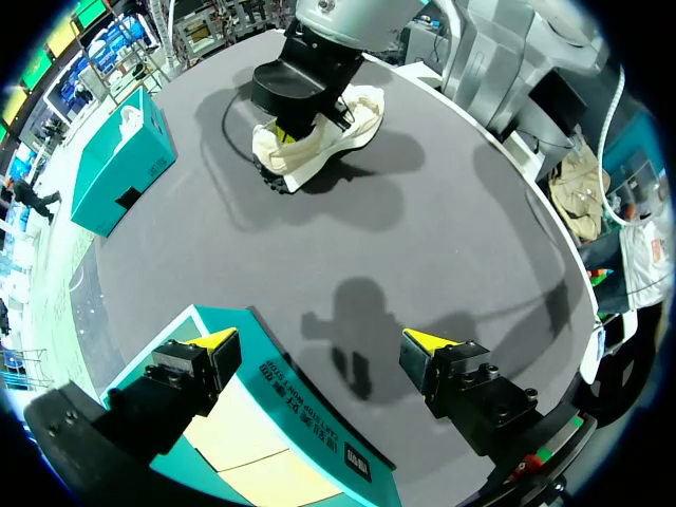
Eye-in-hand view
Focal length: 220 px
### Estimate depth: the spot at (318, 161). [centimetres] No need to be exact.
34 cm.

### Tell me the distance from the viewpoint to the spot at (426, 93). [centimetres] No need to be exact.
43 cm.

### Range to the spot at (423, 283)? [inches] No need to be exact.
12 in.

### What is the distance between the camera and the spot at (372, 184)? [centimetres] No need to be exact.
36 cm.

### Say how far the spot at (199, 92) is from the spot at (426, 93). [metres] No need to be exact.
0.68 m.

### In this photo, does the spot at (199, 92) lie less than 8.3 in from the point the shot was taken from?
No.

